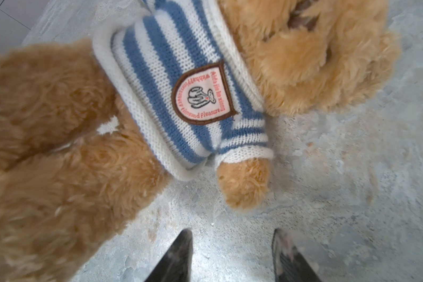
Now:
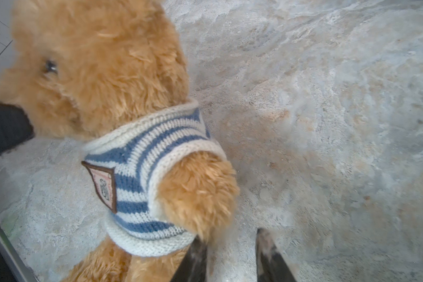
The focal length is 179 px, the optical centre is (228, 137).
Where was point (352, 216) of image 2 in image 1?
[294, 165]
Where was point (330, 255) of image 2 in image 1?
[270, 208]
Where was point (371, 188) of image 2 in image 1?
[314, 132]
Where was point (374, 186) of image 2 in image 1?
[318, 130]
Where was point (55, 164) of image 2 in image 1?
hidden
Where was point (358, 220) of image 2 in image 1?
[300, 168]
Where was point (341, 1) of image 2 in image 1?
out of view
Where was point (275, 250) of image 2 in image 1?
on the gripper
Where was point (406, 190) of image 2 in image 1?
[351, 129]
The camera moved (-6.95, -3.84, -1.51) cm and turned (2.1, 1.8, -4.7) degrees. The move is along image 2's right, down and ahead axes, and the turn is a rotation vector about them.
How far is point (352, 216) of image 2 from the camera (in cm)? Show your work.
In image 1: (294, 165)
Lens distortion: small, but non-square pixels can throw off triangulation
Depth ≈ 17.2 cm
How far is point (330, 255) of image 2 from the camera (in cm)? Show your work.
In image 1: (270, 208)
Lens distortion: small, but non-square pixels can throw off triangulation
Depth ≈ 16.6 cm
